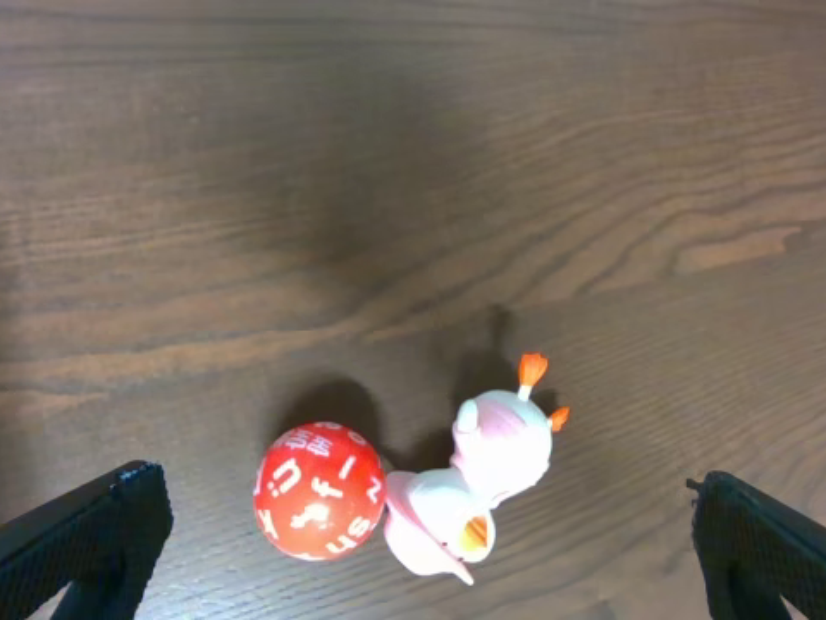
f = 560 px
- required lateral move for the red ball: Left.
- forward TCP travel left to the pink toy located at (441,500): 13.9 cm.
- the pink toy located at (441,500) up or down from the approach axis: Down.
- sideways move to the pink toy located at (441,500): Right by 0.8 cm.
